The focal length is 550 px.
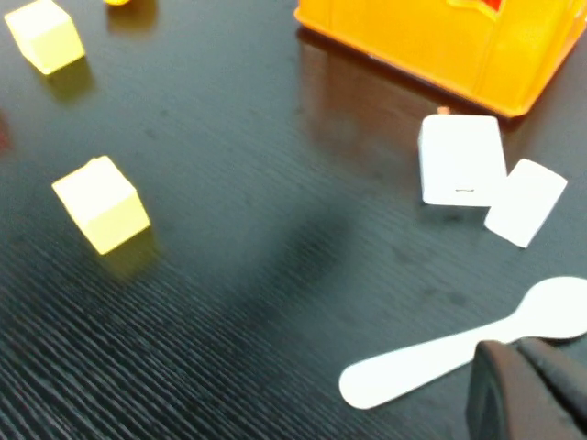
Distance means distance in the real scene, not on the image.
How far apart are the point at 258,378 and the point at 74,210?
141mm

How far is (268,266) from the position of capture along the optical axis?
0.34 metres

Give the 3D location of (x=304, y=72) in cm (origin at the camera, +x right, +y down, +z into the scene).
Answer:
(1.0, -12.4, 43.4)

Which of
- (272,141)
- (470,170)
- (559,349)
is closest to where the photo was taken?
(559,349)

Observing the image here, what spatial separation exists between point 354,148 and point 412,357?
6.16 inches

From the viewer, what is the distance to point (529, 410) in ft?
0.29

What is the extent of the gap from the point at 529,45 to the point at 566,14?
2.8 centimetres

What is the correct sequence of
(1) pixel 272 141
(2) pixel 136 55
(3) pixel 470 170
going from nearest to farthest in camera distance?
(3) pixel 470 170
(1) pixel 272 141
(2) pixel 136 55

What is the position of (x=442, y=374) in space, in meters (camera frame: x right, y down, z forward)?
(0.081, 0.077, 0.301)

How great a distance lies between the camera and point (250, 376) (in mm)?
302

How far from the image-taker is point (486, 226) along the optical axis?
0.35 meters

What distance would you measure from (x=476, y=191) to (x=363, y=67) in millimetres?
147

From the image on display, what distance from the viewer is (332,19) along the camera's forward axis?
44.2cm

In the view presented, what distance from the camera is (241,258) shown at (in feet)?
1.12

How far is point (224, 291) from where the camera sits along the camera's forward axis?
0.33m

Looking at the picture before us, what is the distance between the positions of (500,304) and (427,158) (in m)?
0.10

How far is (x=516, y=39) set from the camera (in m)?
0.36

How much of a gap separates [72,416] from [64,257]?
3.92 inches

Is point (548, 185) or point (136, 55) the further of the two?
point (136, 55)

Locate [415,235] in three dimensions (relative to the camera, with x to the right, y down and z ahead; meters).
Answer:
(0.078, 0.002, 0.351)

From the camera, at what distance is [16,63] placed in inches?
17.37

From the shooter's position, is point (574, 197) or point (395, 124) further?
point (395, 124)

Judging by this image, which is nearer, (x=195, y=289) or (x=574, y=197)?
(x=195, y=289)
